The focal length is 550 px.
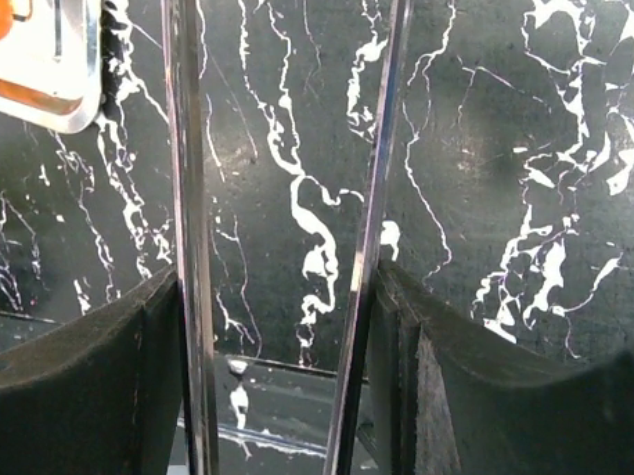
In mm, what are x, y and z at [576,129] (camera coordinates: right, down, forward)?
(117, -49, 243)

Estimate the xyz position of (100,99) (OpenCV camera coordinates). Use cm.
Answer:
(-14.0, -8.9, 34.3)

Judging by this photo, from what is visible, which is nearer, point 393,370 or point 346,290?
point 393,370

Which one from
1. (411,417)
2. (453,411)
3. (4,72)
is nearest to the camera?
(453,411)

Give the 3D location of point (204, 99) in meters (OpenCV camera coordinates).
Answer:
(-0.067, -0.082, 0.316)

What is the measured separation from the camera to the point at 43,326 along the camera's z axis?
18.78 inches

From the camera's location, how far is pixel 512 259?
0.280m

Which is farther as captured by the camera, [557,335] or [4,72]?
[4,72]

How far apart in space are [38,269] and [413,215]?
1.060 feet

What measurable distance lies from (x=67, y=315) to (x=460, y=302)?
326 mm

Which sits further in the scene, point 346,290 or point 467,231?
point 346,290

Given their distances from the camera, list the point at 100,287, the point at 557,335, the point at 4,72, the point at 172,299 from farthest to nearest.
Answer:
the point at 100,287 > the point at 4,72 > the point at 557,335 > the point at 172,299

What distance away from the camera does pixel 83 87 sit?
346mm

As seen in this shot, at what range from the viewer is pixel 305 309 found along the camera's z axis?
1.141 feet

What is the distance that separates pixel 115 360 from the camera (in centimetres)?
8.0

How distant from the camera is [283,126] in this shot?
0.994 feet

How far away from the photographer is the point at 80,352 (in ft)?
0.260

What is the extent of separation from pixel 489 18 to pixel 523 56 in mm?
23

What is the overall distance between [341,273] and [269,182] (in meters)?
0.069

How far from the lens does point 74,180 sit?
38.8 centimetres

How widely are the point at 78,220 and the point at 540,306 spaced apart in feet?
1.051

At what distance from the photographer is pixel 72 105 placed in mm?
354

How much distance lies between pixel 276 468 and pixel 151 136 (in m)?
0.259
